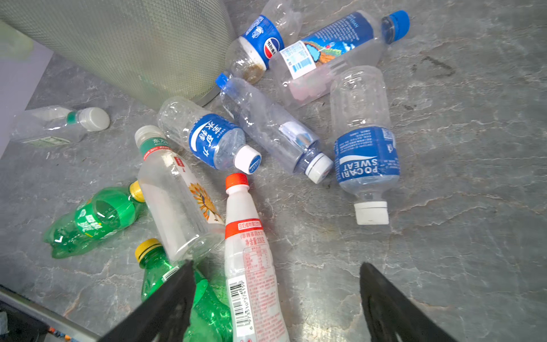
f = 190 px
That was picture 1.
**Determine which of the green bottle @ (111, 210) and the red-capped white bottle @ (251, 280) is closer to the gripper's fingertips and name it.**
the red-capped white bottle

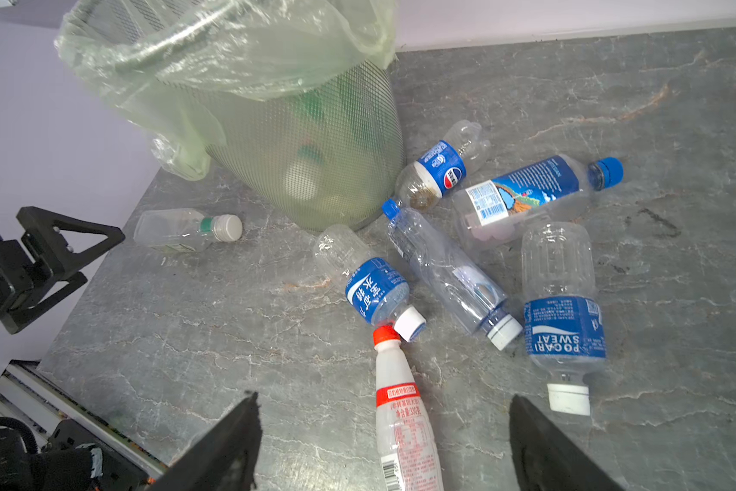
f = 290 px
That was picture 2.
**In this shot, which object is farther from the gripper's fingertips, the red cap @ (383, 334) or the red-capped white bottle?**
the red cap

